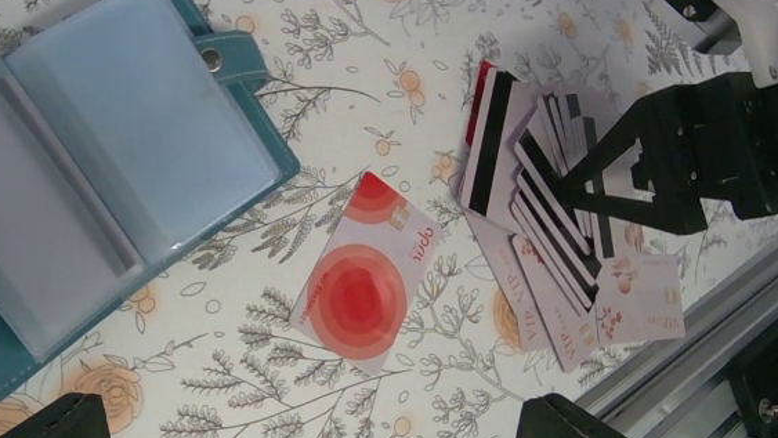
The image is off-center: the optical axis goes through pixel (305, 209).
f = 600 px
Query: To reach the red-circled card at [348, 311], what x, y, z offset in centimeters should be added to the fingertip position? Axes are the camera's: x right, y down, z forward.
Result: [1.9, 1.3, 18.6]
